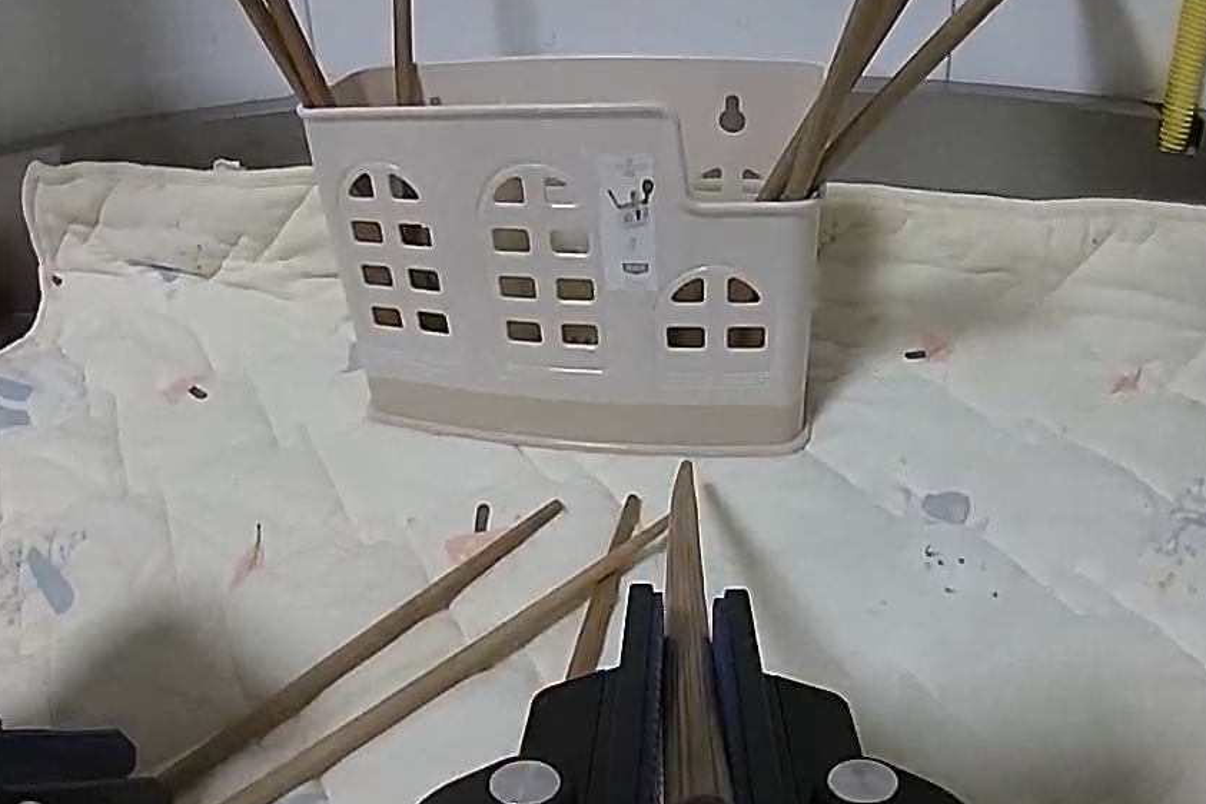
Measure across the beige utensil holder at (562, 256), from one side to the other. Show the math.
Actual span ≈ 15.6 cm
Edges: (558, 443), (564, 57)
Span in pixels = sqrt((564 - 558)^2 + (443 - 57)^2) = 386 px
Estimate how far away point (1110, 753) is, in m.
0.22
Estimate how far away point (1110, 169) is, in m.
0.39
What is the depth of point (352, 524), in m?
0.32
